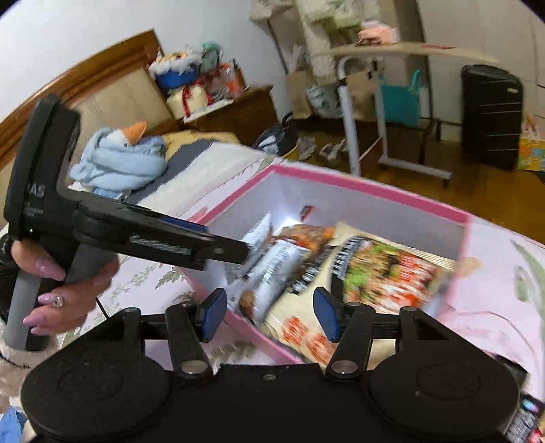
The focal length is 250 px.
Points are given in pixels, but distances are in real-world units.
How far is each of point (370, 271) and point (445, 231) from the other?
101 millimetres

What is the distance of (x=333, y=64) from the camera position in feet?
3.432

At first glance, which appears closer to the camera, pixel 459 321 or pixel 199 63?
pixel 459 321

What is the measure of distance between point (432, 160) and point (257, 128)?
3.110ft

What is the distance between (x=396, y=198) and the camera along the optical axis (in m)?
0.261

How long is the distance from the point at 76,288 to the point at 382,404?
0.630 feet

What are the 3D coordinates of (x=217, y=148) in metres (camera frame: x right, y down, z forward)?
(-0.171, -0.292, 0.809)

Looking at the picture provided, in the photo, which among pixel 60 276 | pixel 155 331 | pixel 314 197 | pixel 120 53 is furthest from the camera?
pixel 120 53

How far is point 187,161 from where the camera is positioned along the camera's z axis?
821 mm

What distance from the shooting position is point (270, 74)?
4.901 ft

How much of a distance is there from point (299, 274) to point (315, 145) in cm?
138.6

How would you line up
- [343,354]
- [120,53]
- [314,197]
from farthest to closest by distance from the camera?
[120,53]
[314,197]
[343,354]

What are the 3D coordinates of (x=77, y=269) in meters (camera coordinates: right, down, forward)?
(-0.134, 0.023, 0.141)

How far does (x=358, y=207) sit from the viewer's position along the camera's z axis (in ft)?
1.024

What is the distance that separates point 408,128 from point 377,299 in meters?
1.383

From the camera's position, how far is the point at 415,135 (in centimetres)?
118.8

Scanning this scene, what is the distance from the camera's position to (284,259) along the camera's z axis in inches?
10.34

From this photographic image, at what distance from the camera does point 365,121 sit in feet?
4.325

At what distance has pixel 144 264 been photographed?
49.0 centimetres

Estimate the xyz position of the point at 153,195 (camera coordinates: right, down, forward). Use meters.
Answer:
(-0.353, -0.125, 0.723)

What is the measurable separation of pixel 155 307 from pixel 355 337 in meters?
0.387

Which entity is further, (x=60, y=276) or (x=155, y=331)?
(x=60, y=276)

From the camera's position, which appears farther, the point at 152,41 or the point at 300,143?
the point at 300,143
